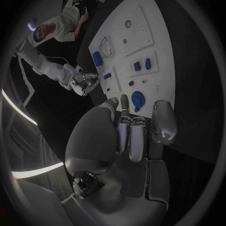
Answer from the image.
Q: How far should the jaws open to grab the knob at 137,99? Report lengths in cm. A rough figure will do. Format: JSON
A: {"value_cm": 5}
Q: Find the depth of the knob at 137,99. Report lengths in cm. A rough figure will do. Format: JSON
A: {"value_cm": 24}
